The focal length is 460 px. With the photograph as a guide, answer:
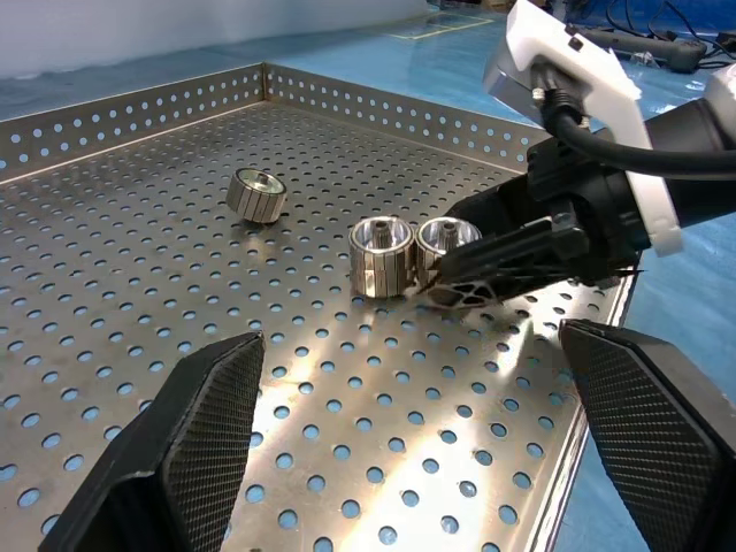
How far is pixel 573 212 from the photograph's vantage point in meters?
0.178

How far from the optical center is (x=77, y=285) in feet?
0.811

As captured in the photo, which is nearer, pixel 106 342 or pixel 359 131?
pixel 106 342

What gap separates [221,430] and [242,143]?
0.375 metres

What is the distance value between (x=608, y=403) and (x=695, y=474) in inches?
0.92

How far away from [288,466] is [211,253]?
0.500 feet

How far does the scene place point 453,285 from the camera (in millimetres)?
225

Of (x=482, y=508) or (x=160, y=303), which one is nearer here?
(x=482, y=508)

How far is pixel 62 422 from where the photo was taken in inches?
7.26

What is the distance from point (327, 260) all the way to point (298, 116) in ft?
0.821

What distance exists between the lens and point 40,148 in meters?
0.335

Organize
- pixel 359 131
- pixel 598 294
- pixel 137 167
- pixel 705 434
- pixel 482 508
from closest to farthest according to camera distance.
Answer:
pixel 705 434, pixel 482 508, pixel 598 294, pixel 137 167, pixel 359 131

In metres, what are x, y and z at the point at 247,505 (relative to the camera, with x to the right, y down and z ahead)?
(-0.043, 0.082, 0.162)

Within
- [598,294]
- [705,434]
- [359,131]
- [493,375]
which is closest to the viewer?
[705,434]

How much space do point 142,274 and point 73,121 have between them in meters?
0.179

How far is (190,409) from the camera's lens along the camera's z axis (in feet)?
0.228

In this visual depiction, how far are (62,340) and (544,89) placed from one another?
23.9 cm

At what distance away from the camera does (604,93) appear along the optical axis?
0.156 m

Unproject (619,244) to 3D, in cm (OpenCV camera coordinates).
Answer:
(10.2, -1.4, 18.3)

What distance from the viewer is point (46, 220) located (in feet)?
0.960

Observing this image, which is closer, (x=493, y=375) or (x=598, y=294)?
(x=493, y=375)

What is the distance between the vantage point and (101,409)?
19.0 centimetres

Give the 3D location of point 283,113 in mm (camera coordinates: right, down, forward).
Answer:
(-89, -175, 477)
